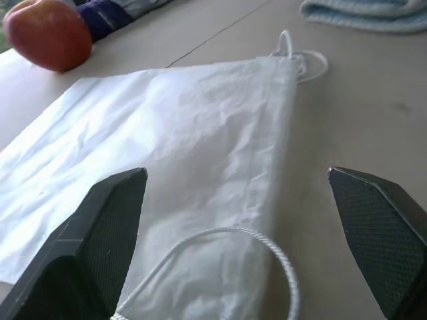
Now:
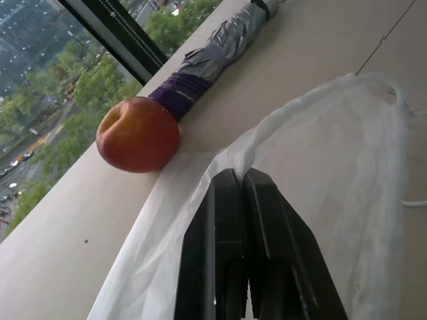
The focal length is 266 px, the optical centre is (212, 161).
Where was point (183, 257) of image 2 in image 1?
on the gripper
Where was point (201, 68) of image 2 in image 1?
[124, 0]
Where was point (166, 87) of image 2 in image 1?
[88, 6]
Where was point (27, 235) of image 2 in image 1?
out of view
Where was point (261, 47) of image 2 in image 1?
[180, 4]
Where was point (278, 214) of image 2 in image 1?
on the gripper
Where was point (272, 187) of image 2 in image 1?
on the gripper
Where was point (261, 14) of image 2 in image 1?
out of view
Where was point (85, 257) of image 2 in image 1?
out of view
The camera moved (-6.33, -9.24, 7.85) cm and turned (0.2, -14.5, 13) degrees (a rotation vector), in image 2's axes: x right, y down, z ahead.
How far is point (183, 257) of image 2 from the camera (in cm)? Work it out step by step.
Same point in image 1: it moves with the camera, so can't triangulate
Estimated depth ~ 6.2 cm
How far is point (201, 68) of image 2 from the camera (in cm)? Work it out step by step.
Same point in image 1: (124, 0)
Lens distortion: small
Without the rotation = (124, 0) rotated by (-0.2, 14.5, -13) degrees = (163, 26)
Parallax in y = 26 - 68 = -42 px
Pixels from centre = 26 - 161 = -135 px
Depth = (focal length * move down - pixels from centre * move ahead) / parallax = (266 * (-9.24) - (-135) * 7.85) / (-42) = (-2457.84 - (-1059.75)) / (-42) = -1398.09 / (-42) = 33.3 cm
